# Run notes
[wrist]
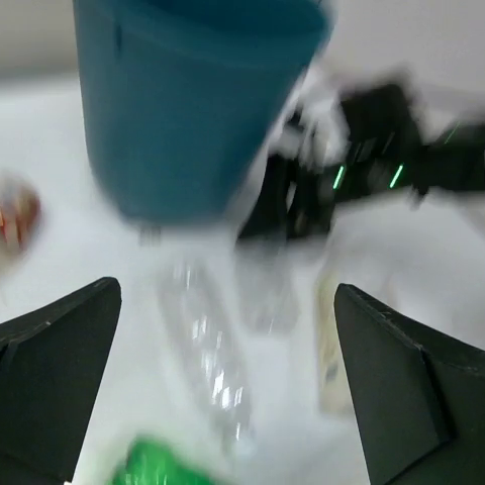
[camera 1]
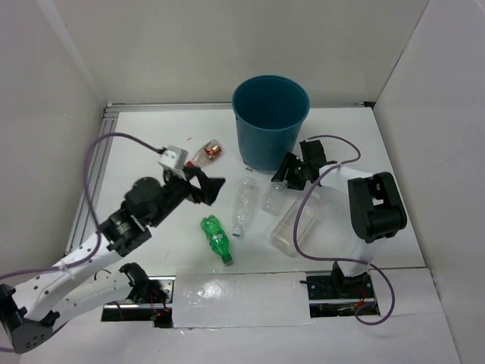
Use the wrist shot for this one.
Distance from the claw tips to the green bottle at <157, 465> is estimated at 246 mm.
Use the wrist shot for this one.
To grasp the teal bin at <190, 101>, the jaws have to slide left.
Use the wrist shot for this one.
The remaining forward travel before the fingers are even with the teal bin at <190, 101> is 219 mm.
